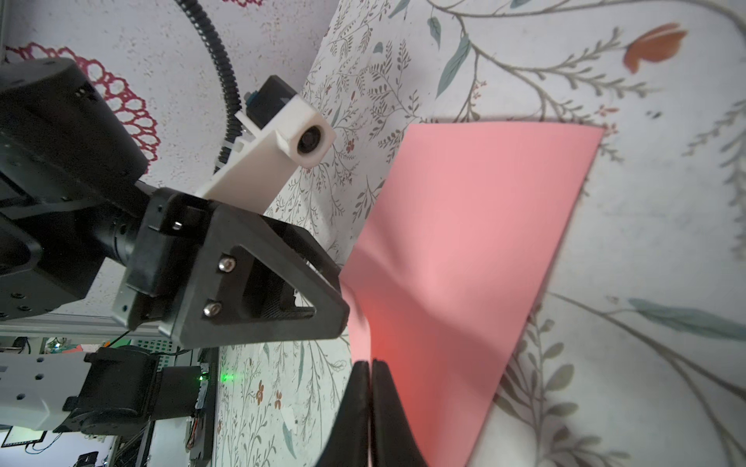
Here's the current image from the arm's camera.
Compute the lateral displacement of the pink paper at (444, 273) from the center of the fingertips. Use cm.
Answer:
3.8 right
vertical offset of the pink paper at (444, 273) from the tool axis in the end effector's frame, in cm?
Answer:
0.9 up
After a 10 cm push forward along its pointing axis, is the end effector still shy of the pink paper at (444, 273)? (yes/no)
Answer:
No.
